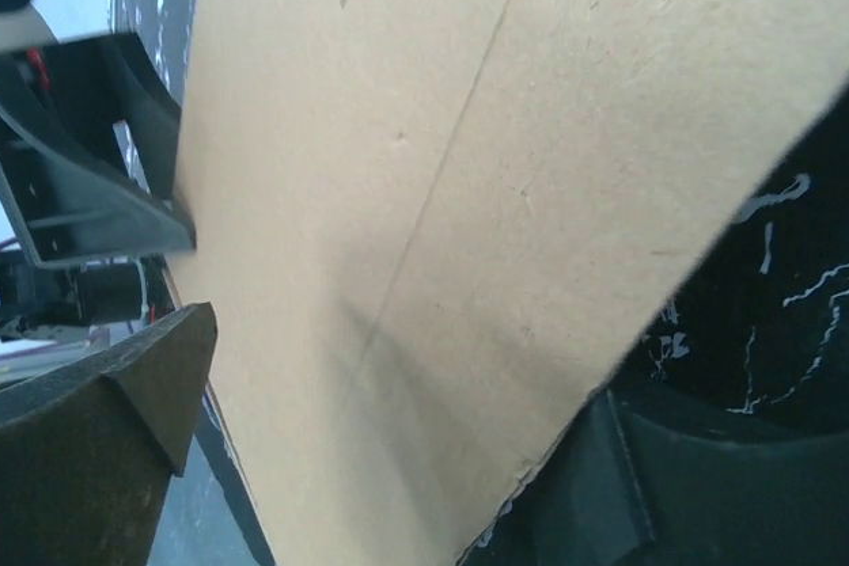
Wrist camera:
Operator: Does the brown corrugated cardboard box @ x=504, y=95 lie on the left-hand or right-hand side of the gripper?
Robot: Right
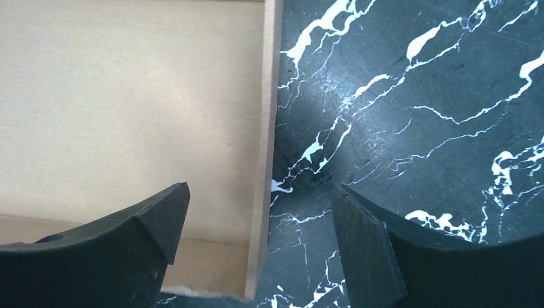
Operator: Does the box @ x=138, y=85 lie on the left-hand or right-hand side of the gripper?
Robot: Left
